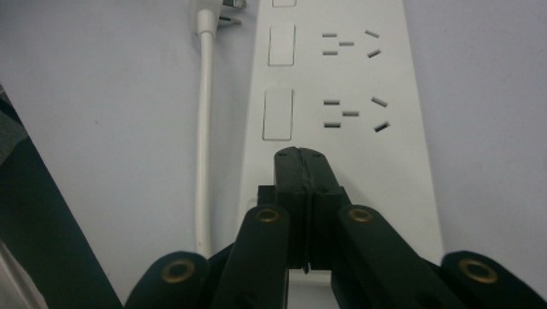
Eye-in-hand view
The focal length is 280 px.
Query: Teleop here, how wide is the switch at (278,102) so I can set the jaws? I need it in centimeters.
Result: 1.3 centimeters.
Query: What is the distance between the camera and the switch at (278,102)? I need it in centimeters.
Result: 14.1 centimeters.
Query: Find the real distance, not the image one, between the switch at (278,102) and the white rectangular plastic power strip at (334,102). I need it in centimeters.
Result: 2.8 centimeters.
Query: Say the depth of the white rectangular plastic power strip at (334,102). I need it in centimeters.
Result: 13.8 centimeters.
